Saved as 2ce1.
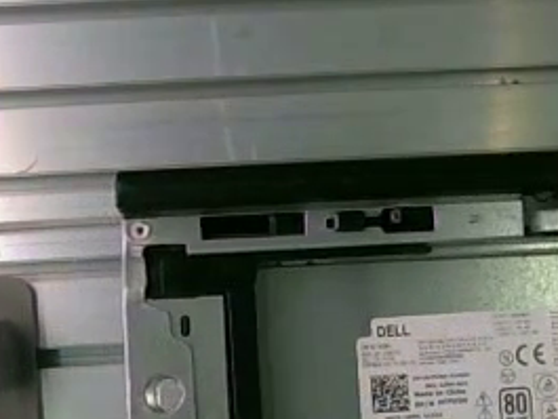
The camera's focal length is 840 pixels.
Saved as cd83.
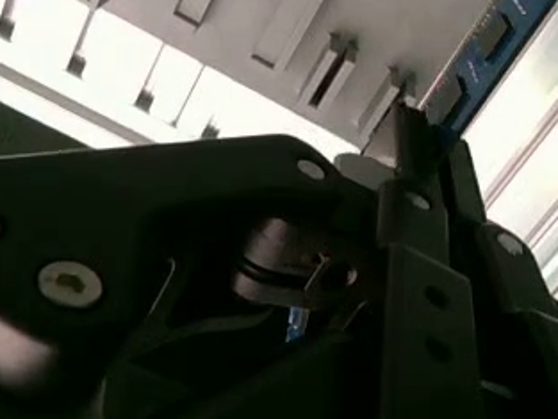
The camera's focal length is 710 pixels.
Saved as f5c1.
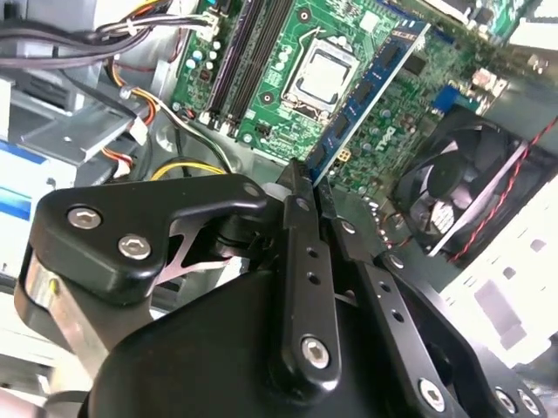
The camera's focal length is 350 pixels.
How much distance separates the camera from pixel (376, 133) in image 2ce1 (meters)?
0.397
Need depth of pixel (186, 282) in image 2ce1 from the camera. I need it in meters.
0.211
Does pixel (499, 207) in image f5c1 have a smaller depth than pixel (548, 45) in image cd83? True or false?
True
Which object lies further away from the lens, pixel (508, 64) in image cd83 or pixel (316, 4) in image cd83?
pixel (316, 4) in image cd83
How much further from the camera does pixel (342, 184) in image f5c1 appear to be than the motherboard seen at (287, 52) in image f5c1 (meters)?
0.066
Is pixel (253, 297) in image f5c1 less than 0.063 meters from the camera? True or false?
False
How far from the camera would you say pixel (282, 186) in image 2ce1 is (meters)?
0.215
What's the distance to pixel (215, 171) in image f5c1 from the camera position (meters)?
0.331
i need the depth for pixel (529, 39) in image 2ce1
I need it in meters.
0.412
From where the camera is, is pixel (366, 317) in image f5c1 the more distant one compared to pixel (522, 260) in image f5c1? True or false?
False
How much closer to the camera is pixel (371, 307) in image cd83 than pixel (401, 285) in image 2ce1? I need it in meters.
0.131
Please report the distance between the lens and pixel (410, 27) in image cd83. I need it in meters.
0.352
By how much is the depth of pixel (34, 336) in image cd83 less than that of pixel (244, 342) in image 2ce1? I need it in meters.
0.138
